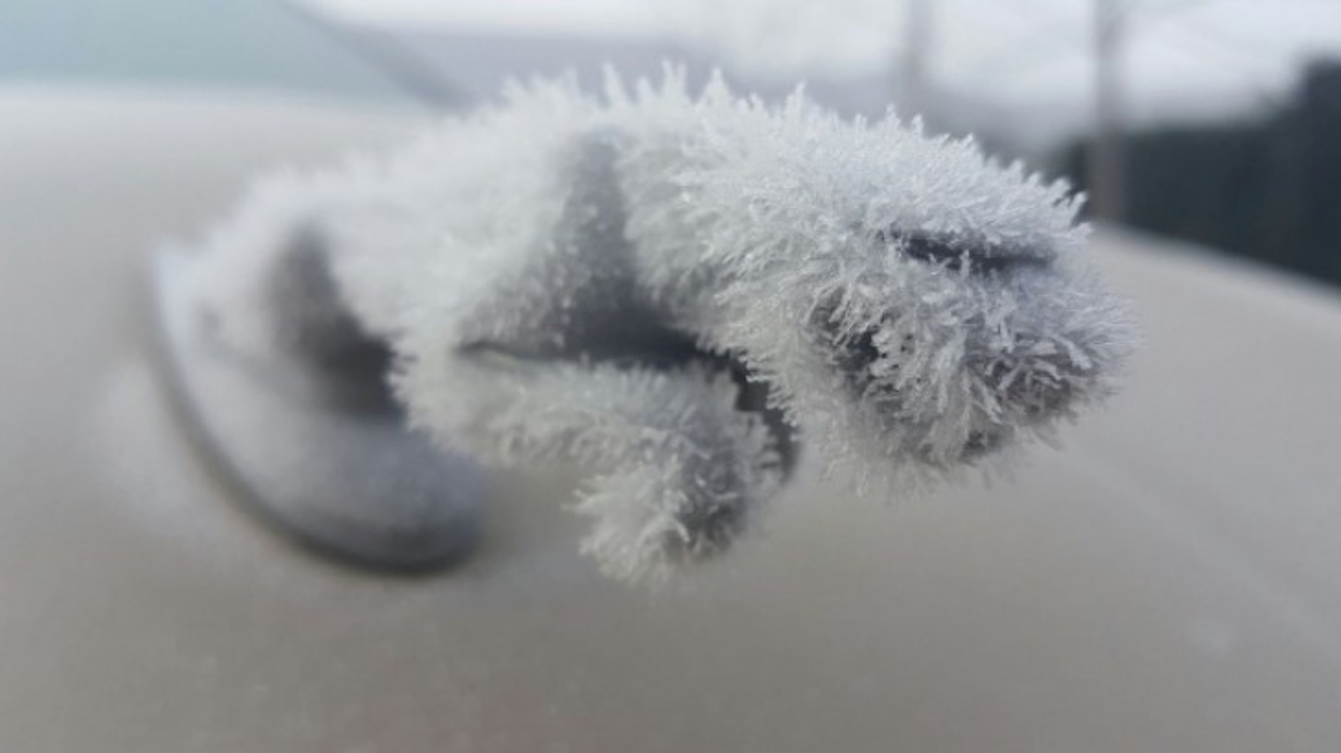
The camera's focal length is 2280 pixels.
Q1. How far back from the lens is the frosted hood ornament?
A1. Around 28.6cm.

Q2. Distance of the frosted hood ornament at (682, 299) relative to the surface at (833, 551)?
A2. Around 7.8cm.

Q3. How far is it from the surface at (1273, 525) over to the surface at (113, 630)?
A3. Around 19.6cm.

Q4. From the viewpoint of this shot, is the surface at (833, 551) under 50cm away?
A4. Yep.

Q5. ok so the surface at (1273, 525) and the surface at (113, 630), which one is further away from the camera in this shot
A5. The surface at (1273, 525).

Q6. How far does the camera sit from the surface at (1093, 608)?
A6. Around 34.8cm.

